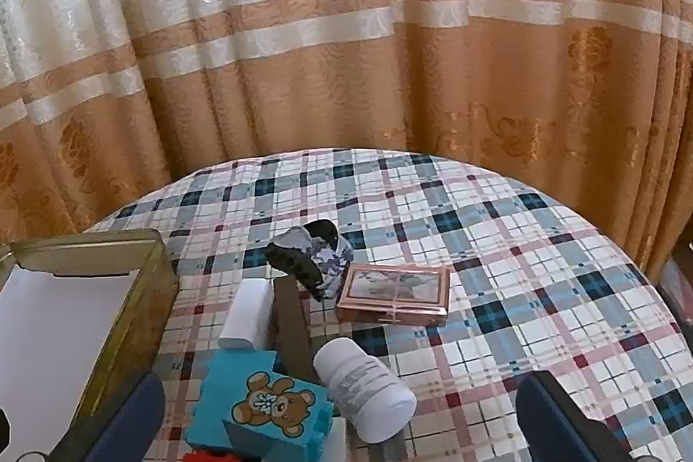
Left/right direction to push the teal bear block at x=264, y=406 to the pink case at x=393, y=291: right.
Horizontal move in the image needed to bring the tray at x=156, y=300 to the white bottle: right.
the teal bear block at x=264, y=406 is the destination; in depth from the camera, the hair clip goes closer
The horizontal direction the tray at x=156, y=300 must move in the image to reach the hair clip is right.
